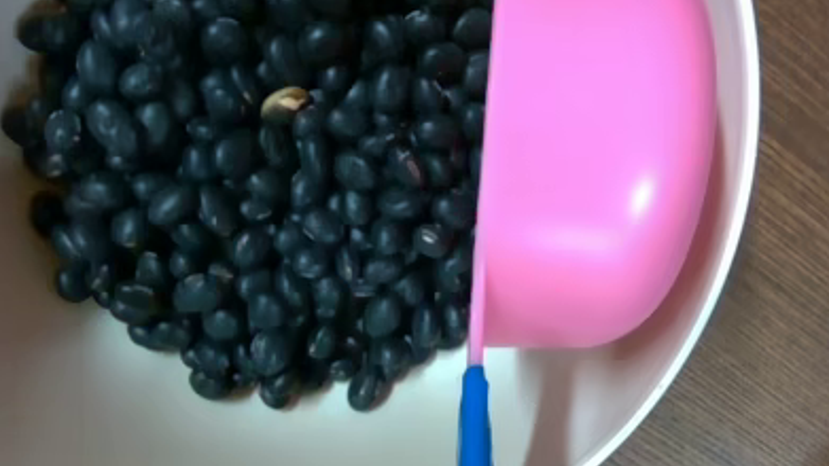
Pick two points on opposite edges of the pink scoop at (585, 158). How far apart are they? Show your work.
Actual size ≈ 3.6 cm
Opposite edges: (485, 151), (707, 168)
Apparent size = √((707 - 485)² + (168 - 151)²) = 223 px
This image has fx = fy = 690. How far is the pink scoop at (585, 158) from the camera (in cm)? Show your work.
Depth = focal length × actual size / apparent size = 690 × 3.6 / 223 = 11.1 cm
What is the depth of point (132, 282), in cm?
15.8
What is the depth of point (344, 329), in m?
0.172
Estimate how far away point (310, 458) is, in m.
0.161
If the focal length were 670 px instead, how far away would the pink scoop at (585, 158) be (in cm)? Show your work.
Depth = focal length × actual size / apparent size = 670 × 3.6 / 223 = 10.8 cm
